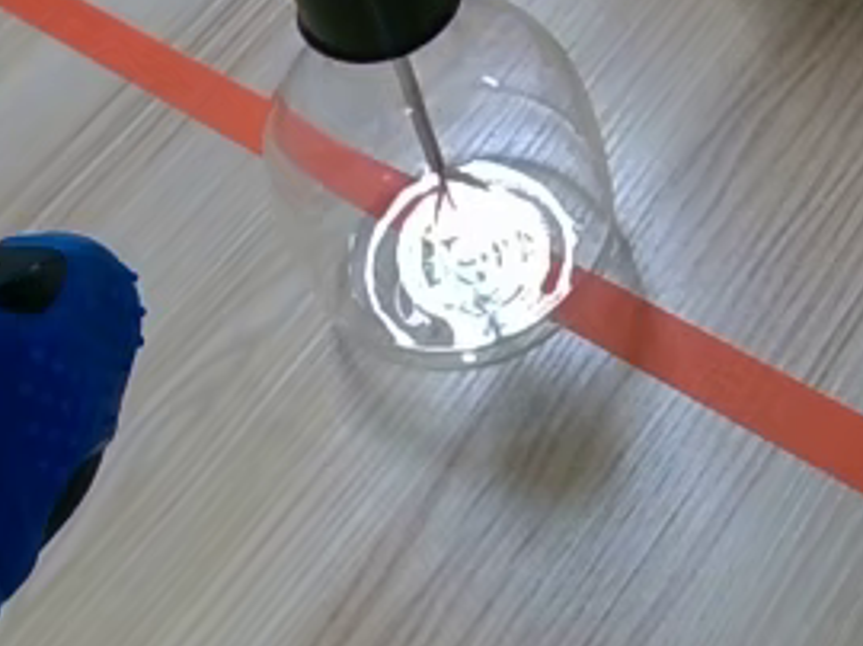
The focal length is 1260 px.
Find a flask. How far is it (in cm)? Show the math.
Pixel: (433, 132)
Edge pixels: (267, 133), (549, 39)
Apparent size = sqrt((549 - 267)^2 + (133 - 39)^2) = 297 px
Real size: about 7.8 cm
Depth = focal length * real size / apparent size = 1260 * 7.8 / 297 = 33.1 cm
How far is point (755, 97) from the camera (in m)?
0.410
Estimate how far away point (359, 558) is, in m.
0.349
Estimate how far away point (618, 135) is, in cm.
41.2
